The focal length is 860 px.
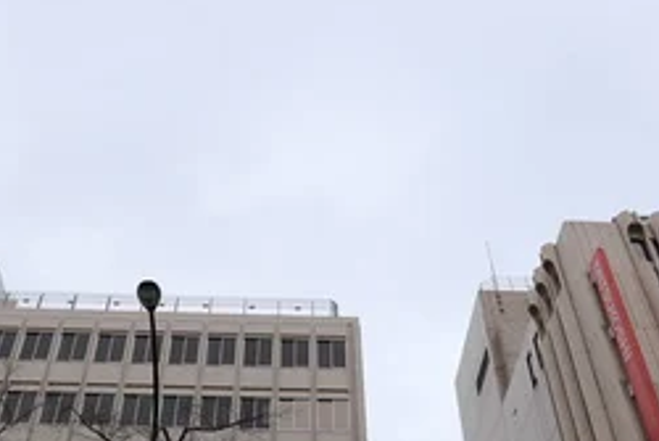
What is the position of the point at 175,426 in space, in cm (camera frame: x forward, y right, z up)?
(3751, -684, -916)

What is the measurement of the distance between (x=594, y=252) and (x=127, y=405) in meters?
25.2

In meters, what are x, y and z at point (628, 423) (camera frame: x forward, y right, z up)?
(37.24, 13.11, -8.95)

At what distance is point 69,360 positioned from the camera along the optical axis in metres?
39.5

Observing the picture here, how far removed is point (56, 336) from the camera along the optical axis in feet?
132

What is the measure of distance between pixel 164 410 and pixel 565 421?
19769mm

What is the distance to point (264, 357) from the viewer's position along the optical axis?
3994cm

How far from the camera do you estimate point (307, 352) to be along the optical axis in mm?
40122

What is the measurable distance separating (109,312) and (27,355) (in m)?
4.29

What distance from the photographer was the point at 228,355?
40030 mm

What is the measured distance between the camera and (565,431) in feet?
139

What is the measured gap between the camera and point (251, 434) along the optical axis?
36.3 m

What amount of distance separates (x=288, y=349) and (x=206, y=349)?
3849mm

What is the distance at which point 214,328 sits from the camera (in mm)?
40953

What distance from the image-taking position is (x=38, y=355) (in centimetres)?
3979

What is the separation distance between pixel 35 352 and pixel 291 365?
12045 millimetres

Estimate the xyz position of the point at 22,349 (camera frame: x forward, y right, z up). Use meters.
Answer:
(39.86, -14.43, -6.12)
